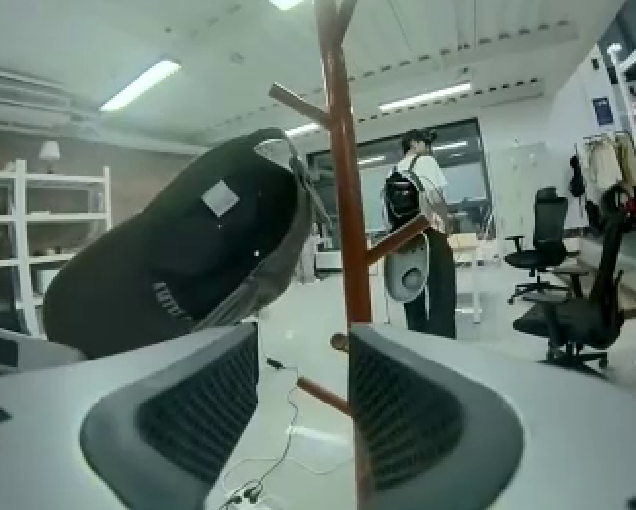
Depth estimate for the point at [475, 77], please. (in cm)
345.1
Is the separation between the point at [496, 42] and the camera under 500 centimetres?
yep
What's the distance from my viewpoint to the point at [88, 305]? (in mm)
197
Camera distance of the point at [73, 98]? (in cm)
243.3
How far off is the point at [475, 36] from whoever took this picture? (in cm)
244.6
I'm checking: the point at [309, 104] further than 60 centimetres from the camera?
nope
